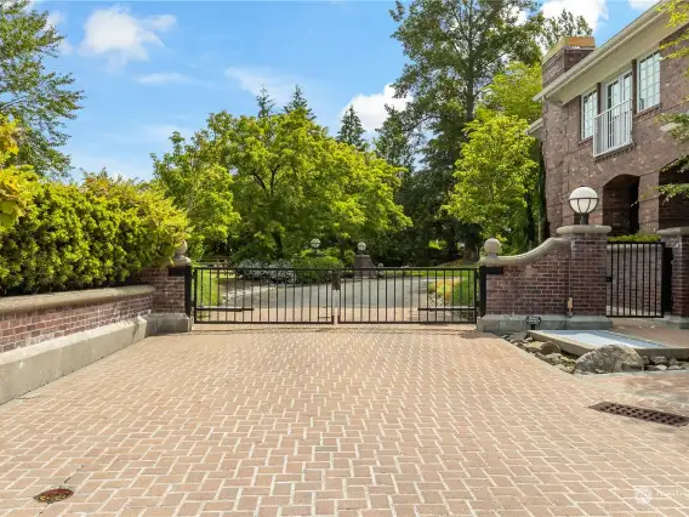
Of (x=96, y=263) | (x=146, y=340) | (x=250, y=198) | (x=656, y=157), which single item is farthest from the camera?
(x=250, y=198)

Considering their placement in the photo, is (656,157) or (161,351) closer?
(161,351)

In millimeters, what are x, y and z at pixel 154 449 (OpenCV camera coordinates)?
(-1503, 1511, 4097)

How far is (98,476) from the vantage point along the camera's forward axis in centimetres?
359

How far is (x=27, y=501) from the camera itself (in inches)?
126

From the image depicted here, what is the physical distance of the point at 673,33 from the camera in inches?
524

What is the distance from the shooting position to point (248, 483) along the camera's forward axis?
350 cm

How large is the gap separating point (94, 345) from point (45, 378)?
4.53ft

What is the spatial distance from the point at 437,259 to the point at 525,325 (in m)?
37.1

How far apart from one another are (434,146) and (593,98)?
22.0 m

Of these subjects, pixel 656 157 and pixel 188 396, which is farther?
pixel 656 157

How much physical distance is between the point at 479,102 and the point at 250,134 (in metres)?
18.0

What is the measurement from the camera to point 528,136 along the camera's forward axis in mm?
23923

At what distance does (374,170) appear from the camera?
129ft

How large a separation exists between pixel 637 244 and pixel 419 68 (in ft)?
106

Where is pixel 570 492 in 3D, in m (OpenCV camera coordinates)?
(1.48, 1.53, 3.44)

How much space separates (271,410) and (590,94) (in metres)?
17.2

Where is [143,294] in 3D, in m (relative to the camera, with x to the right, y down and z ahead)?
(-3.83, 0.68, 9.86)

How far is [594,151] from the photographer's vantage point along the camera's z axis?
16.8m

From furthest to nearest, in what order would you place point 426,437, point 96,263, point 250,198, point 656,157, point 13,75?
point 250,198 > point 13,75 > point 656,157 > point 96,263 > point 426,437

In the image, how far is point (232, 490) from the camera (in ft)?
11.1

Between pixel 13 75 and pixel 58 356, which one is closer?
pixel 58 356

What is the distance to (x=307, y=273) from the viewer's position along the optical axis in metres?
27.8
